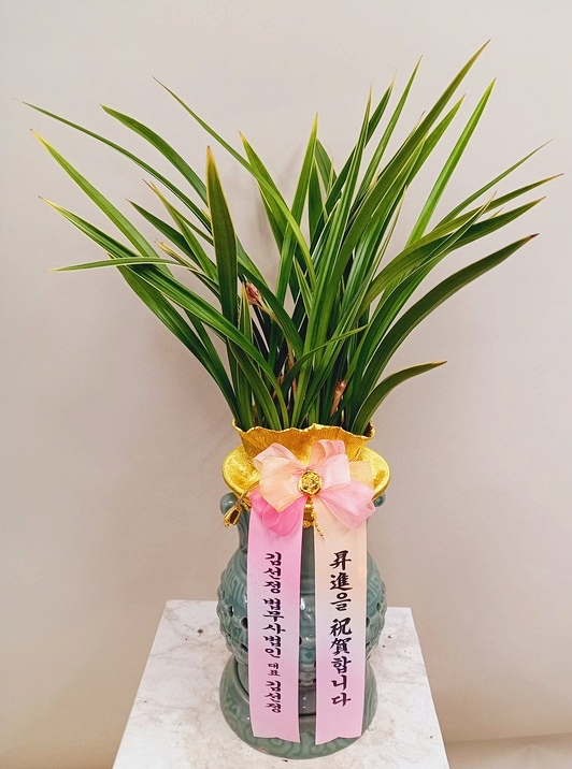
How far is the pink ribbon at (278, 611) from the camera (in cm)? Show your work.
Opposite edges: (329, 440), (316, 745)
True size ≈ 27.2 cm
Apparent size = √((329 - 316)² + (745 - 440)²) = 305 px
Focal length ≈ 550 px
Depth = focal length · true size / apparent size = 550 · 27.2 / 305 = 49.0 cm
